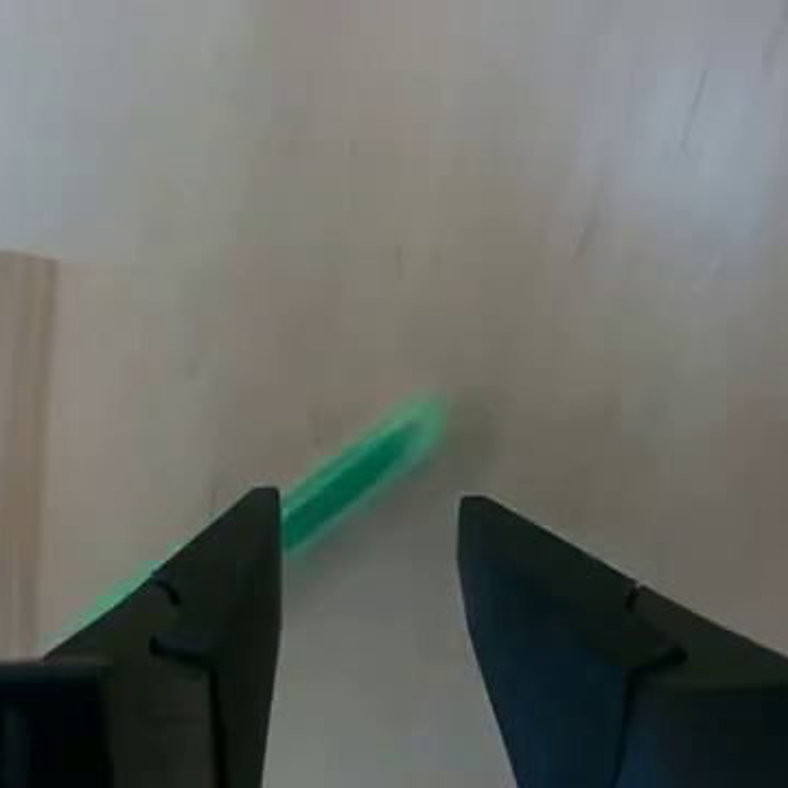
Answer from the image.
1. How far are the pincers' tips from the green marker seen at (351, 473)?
The gap is 0.9 centimeters.
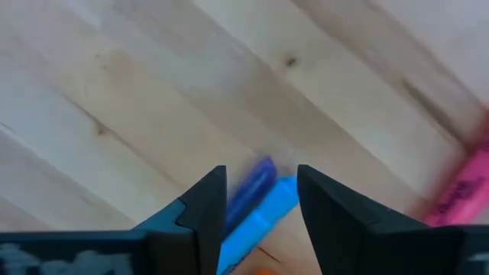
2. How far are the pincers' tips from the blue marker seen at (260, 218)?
The gap is 6.0 centimeters.
